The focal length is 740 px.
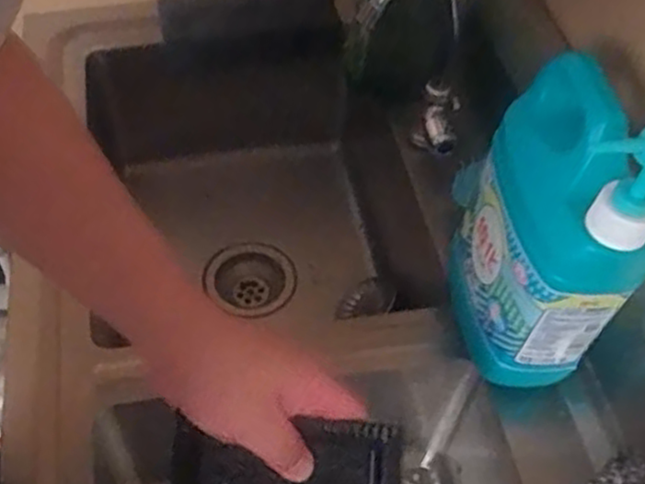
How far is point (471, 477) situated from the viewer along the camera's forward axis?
0.734m

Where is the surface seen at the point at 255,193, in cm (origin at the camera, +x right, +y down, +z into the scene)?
(-10.7, -7.5, 115.6)

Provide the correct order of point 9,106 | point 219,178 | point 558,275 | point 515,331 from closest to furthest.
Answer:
point 9,106, point 558,275, point 515,331, point 219,178

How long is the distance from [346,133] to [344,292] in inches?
14.63

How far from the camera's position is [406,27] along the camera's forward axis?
37.32 inches

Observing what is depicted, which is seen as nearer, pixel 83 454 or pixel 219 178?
pixel 83 454

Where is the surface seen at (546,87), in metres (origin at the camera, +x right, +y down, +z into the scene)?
(0.169, -0.117, 0.601)

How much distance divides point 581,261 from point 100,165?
31.4 cm

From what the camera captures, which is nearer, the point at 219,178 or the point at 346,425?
the point at 346,425

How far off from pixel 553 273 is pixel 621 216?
0.189ft

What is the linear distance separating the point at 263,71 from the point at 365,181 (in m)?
0.250

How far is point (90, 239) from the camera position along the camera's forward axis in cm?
43.6

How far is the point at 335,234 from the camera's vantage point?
108.2cm

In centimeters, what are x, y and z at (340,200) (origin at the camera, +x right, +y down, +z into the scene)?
(2.5, -6.1, 111.7)

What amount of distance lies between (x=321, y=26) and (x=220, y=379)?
3.036ft

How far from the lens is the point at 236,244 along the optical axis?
1.099 metres

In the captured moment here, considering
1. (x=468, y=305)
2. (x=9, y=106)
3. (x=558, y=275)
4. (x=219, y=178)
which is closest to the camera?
(x=9, y=106)

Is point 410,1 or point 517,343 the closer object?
point 517,343

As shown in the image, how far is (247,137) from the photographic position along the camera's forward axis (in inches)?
49.56

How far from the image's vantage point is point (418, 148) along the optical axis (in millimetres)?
881

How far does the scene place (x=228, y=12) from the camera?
48.99 inches

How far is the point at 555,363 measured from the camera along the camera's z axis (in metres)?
0.592

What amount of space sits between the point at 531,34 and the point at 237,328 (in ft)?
2.524
